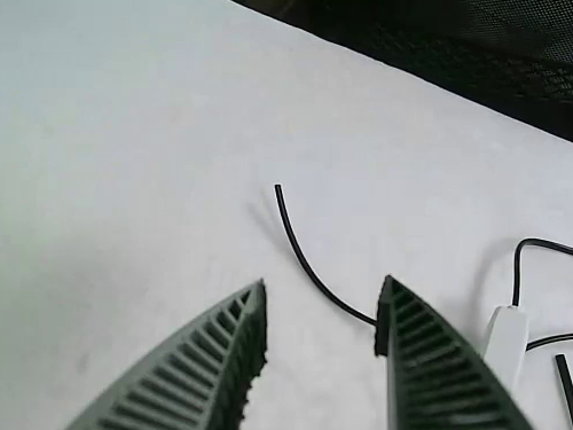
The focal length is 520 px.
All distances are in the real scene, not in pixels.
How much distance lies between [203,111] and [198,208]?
0.302ft

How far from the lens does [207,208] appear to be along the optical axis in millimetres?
340

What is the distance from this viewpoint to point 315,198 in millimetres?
359

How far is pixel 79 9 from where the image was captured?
1.467ft

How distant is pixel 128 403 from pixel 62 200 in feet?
0.879

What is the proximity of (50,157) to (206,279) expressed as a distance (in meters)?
0.138

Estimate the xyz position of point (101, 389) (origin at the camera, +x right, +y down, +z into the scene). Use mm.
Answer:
(-92, 87, 264)

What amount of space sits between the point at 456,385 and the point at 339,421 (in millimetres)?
193

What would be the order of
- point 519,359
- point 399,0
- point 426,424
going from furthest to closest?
point 399,0, point 519,359, point 426,424

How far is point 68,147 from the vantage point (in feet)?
1.160

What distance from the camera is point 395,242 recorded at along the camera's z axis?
34.6 centimetres

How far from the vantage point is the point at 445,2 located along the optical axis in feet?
2.192

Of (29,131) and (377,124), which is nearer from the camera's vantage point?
(29,131)

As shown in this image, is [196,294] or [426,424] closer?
[426,424]

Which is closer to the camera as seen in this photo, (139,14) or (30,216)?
(30,216)

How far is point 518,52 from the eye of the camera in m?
0.668

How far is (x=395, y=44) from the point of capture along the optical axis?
741 millimetres

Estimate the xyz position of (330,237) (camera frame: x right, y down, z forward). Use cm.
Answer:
(2.9, 1.5, 34.0)

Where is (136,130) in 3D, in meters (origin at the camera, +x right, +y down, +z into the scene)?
(-0.107, -0.061, 0.372)

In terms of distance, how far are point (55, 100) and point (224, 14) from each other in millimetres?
179

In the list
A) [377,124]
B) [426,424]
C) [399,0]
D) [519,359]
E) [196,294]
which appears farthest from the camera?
[399,0]

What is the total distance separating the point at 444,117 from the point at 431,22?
324 millimetres

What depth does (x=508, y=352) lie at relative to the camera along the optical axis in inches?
10.68
